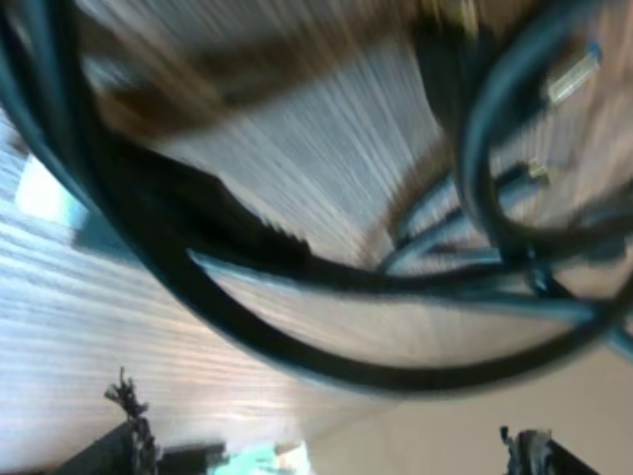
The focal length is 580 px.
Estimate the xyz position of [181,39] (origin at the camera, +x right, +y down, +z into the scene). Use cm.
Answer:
(-2.0, -3.0, 8.8)

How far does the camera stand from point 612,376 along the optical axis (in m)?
0.774

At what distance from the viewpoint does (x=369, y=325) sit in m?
0.305

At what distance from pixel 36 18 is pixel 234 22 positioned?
0.028 m

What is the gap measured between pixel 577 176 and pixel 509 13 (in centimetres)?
11.8

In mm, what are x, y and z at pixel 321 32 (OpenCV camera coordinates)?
(1, -34, 96)

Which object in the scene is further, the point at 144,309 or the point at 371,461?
the point at 371,461

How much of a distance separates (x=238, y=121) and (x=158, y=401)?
0.228m

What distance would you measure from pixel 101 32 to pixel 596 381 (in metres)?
0.844

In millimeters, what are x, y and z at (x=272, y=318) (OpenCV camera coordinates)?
(-18, 32, 231)

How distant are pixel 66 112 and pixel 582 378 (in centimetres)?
84.1

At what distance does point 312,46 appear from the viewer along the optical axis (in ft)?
0.323

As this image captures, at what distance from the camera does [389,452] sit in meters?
0.814

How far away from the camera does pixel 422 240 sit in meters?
0.204

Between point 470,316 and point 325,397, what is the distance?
7.31 inches

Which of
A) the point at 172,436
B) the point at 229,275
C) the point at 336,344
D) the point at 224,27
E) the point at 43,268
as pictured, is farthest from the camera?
the point at 172,436

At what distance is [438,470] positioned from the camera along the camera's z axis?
79.3 cm

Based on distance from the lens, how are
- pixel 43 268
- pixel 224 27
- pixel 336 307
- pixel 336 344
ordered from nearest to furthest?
pixel 224 27 → pixel 43 268 → pixel 336 307 → pixel 336 344

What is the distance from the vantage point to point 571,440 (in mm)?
765

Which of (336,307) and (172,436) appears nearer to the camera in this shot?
(336,307)

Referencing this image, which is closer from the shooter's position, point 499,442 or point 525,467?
point 525,467

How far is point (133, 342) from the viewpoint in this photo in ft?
0.667

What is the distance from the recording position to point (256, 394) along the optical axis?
379 mm
